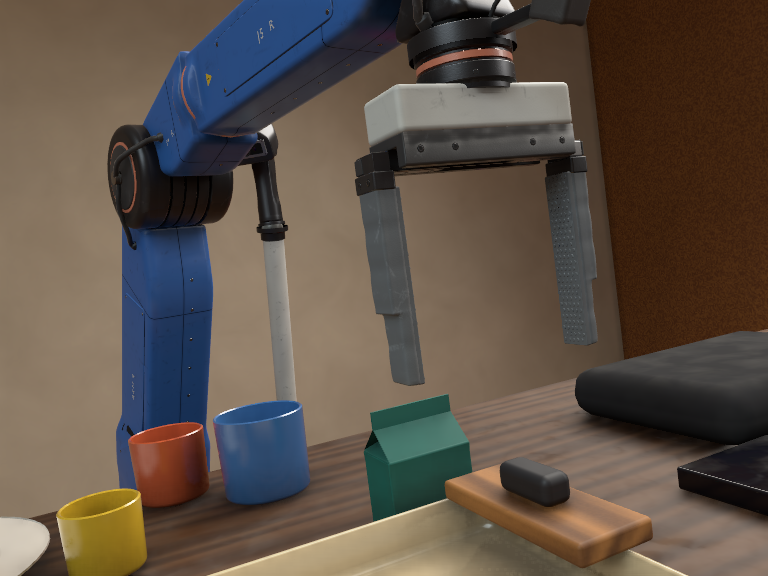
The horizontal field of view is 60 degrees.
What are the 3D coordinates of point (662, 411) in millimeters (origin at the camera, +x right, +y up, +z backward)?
(270, -120, -648)

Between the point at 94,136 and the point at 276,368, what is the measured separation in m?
2.012

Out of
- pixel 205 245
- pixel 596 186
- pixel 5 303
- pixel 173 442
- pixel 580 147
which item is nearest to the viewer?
pixel 580 147

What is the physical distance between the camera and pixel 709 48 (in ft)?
10.953

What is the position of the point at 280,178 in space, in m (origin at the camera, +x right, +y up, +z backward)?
(-0.496, 0.525, -3.203)

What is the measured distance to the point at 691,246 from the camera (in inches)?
141.53

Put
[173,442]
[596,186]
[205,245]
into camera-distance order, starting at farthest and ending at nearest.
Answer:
[596,186] → [205,245] → [173,442]

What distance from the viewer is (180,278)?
2.666 feet

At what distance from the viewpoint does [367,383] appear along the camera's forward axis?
3.391 metres

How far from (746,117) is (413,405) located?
130.70 inches

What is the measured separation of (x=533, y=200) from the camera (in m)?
3.856

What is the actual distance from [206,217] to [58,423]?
93.32 inches

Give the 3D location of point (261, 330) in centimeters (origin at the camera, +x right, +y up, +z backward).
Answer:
(-57.9, -20.1, -315.6)

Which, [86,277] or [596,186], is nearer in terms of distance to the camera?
[86,277]

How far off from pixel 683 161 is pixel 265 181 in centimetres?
298.8

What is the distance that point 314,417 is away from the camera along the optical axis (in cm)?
326.6

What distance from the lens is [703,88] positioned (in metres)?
3.399

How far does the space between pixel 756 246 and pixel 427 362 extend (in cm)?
172.0

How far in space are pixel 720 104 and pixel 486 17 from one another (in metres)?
3.420

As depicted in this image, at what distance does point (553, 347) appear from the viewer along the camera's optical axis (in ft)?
12.824

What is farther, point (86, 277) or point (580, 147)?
point (86, 277)

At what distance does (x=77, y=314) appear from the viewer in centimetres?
281.5

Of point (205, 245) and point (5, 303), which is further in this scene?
point (5, 303)
